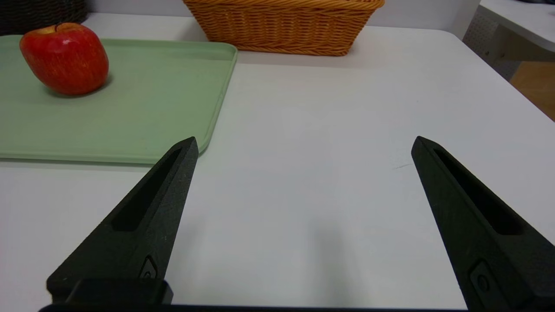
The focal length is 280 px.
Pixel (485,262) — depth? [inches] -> 2.9
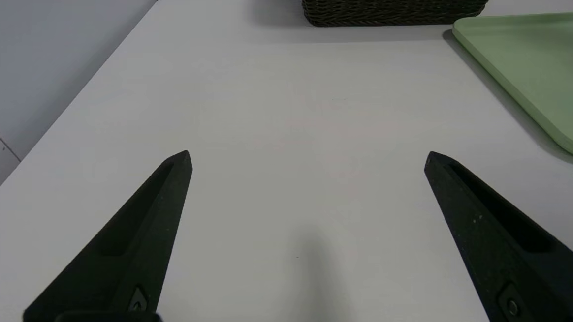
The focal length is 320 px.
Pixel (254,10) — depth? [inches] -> 19.7
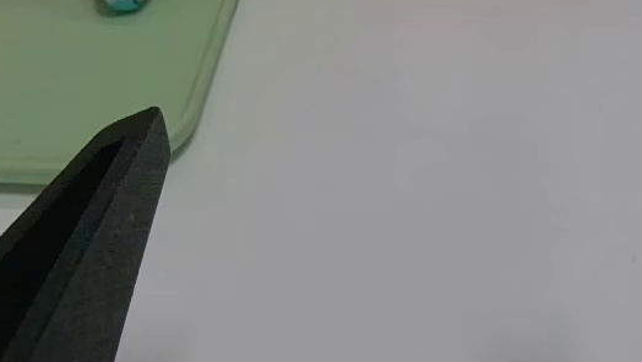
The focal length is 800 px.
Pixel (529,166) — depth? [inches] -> 10.6
